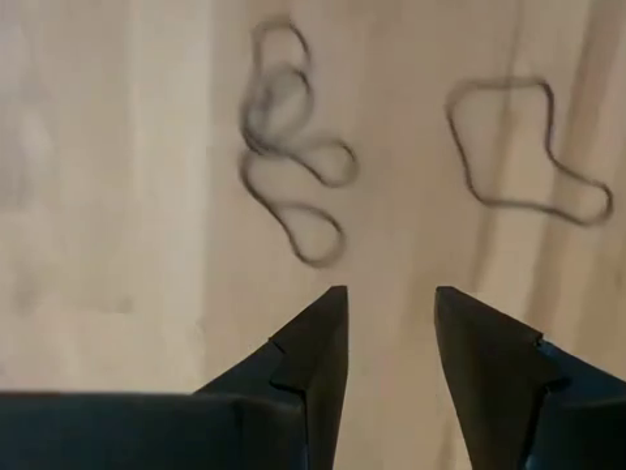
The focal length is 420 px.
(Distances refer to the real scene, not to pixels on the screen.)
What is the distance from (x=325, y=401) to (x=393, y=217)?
0.725 feet

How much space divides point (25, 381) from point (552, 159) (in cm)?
39.6

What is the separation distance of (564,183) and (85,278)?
33.1cm

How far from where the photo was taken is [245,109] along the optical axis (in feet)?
0.873

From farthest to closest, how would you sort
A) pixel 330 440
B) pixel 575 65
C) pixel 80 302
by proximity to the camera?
pixel 80 302 > pixel 575 65 > pixel 330 440

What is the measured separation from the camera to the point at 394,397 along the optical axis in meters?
0.320

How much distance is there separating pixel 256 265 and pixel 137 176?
0.304ft

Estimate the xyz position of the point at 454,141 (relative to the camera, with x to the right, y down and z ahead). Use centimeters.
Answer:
(9.4, -6.2, 27.2)

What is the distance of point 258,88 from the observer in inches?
10.36

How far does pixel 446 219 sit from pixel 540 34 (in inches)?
5.20

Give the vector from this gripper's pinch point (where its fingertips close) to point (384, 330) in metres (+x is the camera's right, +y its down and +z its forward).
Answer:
(0.031, 0.050, 0.198)

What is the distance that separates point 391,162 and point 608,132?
0.153 m

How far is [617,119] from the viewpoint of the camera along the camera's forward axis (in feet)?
0.881

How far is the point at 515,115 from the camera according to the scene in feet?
0.879

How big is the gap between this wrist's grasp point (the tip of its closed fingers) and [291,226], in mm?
182

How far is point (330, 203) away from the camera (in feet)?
0.923

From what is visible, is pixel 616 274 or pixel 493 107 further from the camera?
pixel 616 274

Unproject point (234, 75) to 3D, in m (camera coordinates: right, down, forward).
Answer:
(-0.047, -0.096, 0.261)

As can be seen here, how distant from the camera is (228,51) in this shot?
258 mm

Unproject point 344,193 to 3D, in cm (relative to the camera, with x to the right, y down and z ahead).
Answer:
(2.2, -2.7, 28.0)

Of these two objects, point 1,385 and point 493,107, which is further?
point 1,385

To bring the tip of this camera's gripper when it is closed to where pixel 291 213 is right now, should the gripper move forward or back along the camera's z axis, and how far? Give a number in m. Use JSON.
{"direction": "forward", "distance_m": 0.175}

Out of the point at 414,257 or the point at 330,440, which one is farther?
the point at 414,257

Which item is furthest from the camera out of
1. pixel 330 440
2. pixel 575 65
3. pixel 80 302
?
pixel 80 302

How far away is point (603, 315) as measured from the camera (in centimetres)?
30.6

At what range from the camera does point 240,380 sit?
2.47 inches

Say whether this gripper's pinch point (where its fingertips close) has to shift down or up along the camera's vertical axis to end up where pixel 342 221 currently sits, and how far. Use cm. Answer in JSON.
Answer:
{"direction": "up", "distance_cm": 2.9}
